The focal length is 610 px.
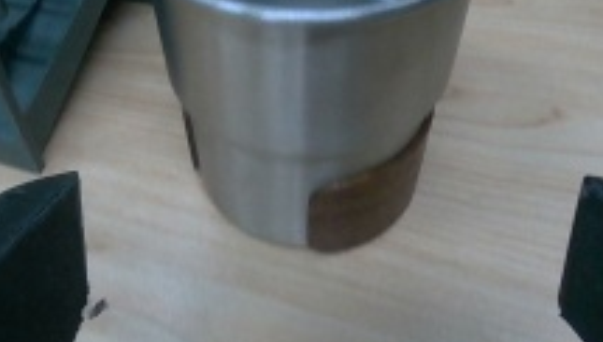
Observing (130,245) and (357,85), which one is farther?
(130,245)

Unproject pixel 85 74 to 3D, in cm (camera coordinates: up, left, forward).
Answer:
(3.5, 7.9, 21.8)

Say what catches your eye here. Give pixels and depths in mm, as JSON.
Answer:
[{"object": "steel cup", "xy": [315, 26], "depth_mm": 109}]

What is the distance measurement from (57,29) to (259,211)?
0.094m

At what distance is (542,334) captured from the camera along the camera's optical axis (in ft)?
0.515

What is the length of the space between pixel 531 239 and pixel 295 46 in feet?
0.328

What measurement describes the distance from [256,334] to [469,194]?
0.076 m

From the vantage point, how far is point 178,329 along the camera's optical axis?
0.156 meters

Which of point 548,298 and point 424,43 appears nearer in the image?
point 424,43

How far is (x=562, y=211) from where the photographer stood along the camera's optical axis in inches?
7.13

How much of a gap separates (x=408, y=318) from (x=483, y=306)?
0.020 m

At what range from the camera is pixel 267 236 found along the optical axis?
170 millimetres

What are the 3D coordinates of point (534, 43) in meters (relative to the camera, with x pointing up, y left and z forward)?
(0.047, -0.085, 0.229)

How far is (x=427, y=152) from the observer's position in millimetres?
195

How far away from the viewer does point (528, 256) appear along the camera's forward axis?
17.2 centimetres

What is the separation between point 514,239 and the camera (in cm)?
17.5

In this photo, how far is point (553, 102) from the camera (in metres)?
0.210

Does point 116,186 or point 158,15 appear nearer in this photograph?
point 158,15
